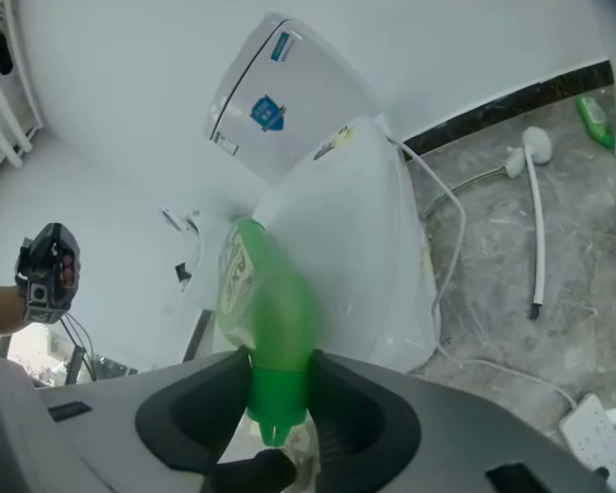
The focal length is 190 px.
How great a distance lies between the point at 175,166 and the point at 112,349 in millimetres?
1929

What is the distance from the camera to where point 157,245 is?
5.664ft

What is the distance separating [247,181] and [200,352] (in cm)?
179.9

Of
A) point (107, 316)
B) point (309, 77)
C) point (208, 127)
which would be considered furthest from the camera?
point (107, 316)

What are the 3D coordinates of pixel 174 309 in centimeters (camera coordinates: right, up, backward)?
(-142.3, -68.9, -169.3)

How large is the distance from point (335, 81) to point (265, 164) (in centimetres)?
27.9

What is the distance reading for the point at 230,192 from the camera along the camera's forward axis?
4.636 ft

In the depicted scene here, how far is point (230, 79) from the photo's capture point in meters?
0.32

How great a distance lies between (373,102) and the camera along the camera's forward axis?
0.34 m

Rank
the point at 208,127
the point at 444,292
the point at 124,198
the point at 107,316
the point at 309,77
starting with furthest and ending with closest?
the point at 124,198 > the point at 107,316 > the point at 444,292 > the point at 208,127 > the point at 309,77

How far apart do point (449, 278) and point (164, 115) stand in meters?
1.68

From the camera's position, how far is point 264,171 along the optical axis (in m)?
0.54

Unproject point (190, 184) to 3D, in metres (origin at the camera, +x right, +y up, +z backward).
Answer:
(-0.997, 0.550, -1.422)

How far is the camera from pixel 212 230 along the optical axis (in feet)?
4.41

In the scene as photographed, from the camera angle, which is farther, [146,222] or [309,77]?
[146,222]

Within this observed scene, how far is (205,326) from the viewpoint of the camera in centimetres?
184.7

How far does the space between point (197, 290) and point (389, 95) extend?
5.143 feet

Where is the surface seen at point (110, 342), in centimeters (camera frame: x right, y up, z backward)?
(-194.5, -98.3, -118.6)

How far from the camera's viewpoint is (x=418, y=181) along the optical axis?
31.06 inches

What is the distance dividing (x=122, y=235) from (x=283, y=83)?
2.27 metres

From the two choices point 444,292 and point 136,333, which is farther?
point 136,333

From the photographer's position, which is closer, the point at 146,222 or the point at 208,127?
the point at 208,127

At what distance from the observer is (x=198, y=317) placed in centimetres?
183.3
